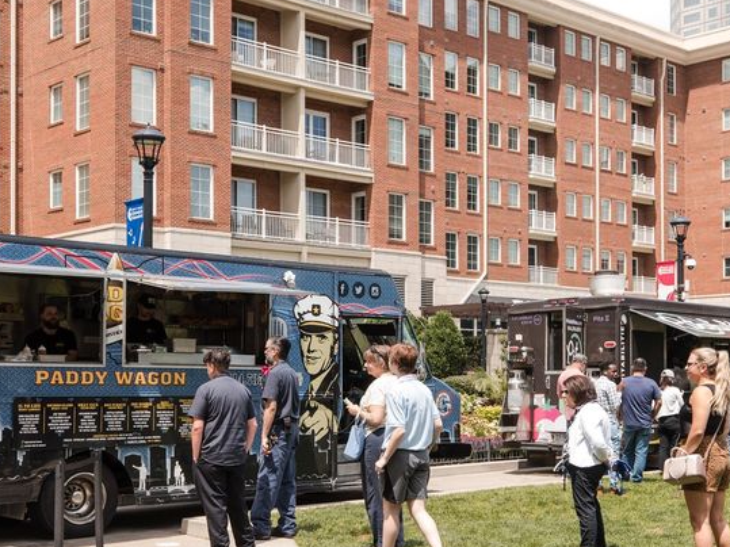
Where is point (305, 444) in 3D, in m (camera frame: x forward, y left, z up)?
(14.41, 0.74, -2.15)

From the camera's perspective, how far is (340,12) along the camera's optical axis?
134 ft

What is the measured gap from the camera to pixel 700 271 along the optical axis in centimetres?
6445

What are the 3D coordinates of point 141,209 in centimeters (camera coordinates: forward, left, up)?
(1687, 323, 93)

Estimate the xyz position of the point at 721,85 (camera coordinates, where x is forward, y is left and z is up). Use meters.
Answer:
(63.55, -19.84, 10.43)

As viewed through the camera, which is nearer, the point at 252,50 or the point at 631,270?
the point at 252,50

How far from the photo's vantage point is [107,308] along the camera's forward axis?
12919 millimetres

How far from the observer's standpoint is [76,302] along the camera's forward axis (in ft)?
41.8

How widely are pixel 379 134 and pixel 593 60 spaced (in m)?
21.4

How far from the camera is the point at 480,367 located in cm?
3917

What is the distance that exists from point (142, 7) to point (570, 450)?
95.4ft

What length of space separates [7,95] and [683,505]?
30377 millimetres

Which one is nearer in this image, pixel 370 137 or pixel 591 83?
pixel 370 137

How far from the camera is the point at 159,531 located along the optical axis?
13.0 meters

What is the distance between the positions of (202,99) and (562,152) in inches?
1006

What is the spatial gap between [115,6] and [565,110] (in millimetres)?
28690

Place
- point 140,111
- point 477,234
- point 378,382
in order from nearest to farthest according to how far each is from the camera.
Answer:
1. point 378,382
2. point 140,111
3. point 477,234

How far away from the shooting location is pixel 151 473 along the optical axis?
1307 centimetres

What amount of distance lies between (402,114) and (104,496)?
3177 cm

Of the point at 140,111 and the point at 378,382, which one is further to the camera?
the point at 140,111

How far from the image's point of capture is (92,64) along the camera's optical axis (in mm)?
35664

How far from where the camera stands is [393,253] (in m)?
42.4

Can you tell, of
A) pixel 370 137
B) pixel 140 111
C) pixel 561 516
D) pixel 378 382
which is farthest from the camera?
pixel 370 137
